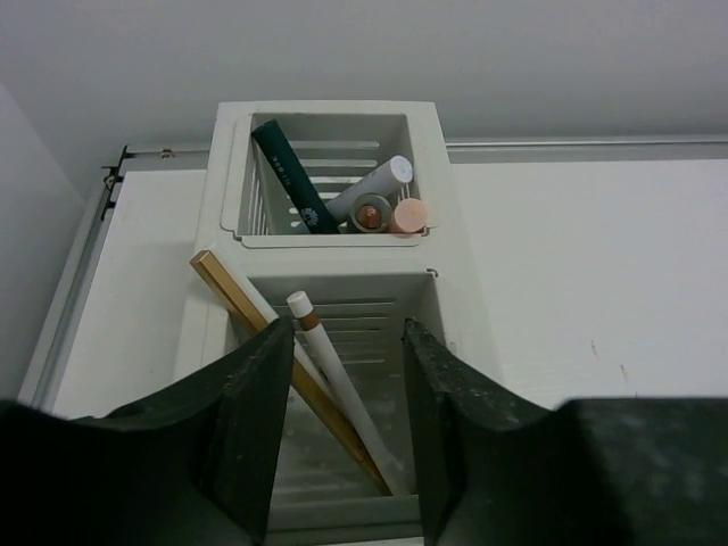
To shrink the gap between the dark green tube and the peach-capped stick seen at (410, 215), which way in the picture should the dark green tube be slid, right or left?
right
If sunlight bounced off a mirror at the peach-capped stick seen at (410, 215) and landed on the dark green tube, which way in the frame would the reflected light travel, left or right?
left
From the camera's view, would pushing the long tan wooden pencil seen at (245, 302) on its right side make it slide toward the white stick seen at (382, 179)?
no
